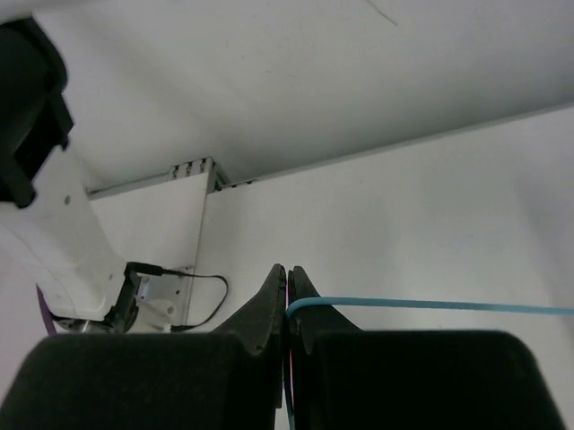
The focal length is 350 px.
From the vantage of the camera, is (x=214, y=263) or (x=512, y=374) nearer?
(x=512, y=374)

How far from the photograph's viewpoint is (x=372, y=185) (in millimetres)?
523

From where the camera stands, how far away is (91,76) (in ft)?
1.798

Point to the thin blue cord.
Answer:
[430, 305]

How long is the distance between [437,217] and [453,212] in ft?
0.069

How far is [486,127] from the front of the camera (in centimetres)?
52.3

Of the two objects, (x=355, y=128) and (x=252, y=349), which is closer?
(x=252, y=349)

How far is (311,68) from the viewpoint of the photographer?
1.801 ft

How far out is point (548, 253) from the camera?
39.4 centimetres

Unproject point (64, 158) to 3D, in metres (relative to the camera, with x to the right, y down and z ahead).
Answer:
(-0.154, -0.040, 0.237)

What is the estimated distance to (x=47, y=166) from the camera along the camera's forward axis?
0.224 m

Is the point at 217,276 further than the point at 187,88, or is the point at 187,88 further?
the point at 187,88

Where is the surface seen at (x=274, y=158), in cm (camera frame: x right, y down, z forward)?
(-3.2, -11.6, 69.4)

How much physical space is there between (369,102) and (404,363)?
618 millimetres

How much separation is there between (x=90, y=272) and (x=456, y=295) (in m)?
0.377

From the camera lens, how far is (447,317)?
1.273 ft

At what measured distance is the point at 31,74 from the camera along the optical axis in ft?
0.624

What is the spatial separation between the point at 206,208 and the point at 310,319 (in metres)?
0.537
